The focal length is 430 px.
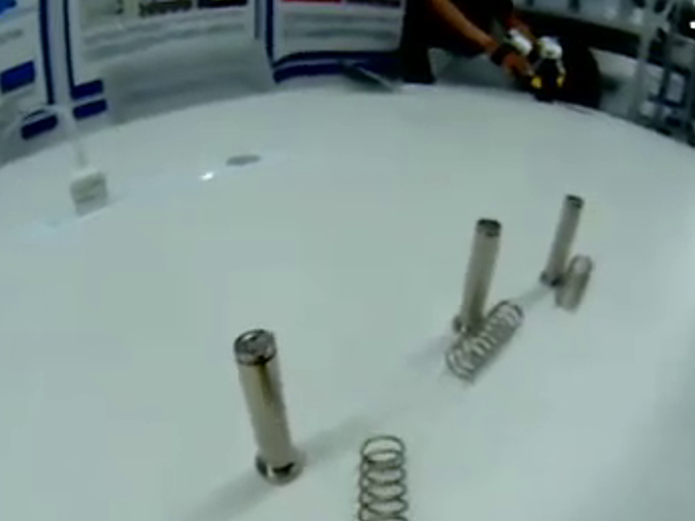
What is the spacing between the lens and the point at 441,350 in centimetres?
19.3

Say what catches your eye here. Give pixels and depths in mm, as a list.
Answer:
- spring [384,501]: 121 mm

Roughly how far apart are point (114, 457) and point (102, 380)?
0.048 meters

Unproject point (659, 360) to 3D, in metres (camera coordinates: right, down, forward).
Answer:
(0.171, 0.046, 0.185)

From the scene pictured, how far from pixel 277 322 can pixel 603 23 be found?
7.959ft

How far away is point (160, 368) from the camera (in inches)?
7.12

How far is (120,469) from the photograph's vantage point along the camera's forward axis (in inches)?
5.19

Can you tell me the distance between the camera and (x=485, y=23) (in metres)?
1.299

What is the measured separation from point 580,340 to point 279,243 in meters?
0.195

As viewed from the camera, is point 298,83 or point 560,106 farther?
point 298,83

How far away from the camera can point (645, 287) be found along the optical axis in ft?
0.827

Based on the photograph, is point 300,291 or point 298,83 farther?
point 298,83

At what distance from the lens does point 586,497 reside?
120mm

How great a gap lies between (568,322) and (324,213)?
0.636 feet

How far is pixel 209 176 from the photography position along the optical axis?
0.420 meters

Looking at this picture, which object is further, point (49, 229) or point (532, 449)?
point (49, 229)

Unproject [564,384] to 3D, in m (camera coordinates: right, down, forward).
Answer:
(0.100, 0.054, 0.172)

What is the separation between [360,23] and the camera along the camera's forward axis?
2.297 meters
